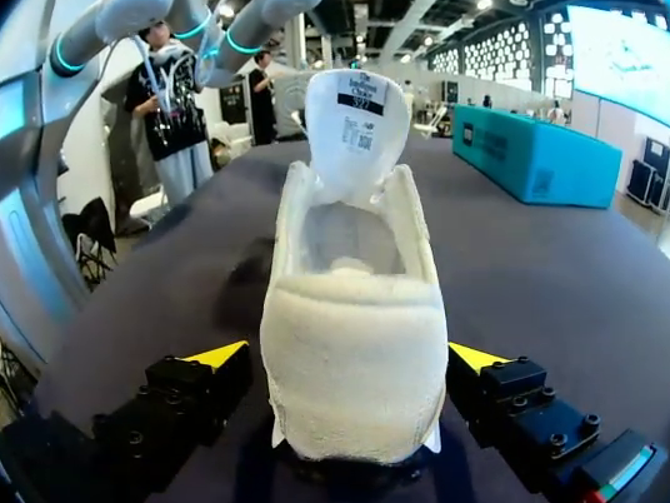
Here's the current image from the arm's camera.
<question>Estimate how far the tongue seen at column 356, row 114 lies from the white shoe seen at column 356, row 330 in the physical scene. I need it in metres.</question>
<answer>About 0.14 m</answer>
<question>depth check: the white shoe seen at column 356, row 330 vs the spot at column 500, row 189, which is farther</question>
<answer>The spot at column 500, row 189</answer>
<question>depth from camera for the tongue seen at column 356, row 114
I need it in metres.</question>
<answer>About 0.16 m</answer>
